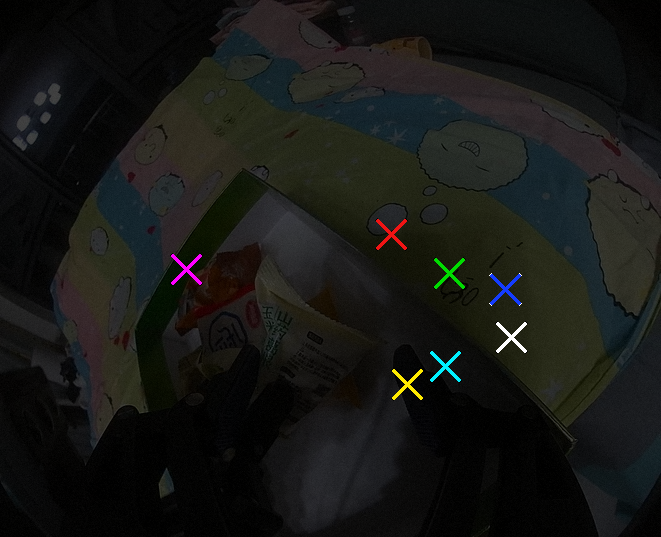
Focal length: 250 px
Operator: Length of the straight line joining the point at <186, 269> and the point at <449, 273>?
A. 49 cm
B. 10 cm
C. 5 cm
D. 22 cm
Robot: D. 22 cm
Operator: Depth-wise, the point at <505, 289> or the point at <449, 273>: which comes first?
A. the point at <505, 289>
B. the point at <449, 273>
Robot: A. the point at <505, 289>
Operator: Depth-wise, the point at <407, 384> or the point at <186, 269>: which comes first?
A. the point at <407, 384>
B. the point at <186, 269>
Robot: A. the point at <407, 384>
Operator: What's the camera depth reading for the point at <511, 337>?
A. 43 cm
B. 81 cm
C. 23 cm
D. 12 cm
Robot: D. 12 cm
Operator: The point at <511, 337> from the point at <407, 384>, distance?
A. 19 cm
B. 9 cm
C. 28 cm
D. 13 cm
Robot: B. 9 cm
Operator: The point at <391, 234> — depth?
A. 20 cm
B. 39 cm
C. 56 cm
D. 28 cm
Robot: A. 20 cm
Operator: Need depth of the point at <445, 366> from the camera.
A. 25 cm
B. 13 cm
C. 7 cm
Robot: B. 13 cm
